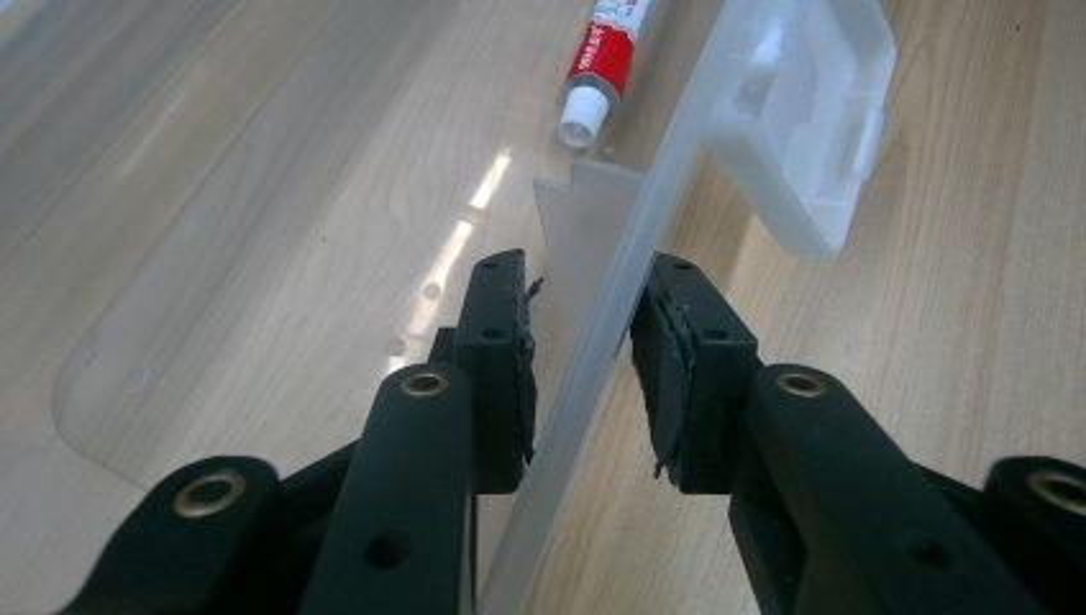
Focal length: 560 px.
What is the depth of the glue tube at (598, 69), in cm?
19.6
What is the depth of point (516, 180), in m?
0.20
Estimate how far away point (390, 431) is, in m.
0.07
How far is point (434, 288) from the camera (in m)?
0.19
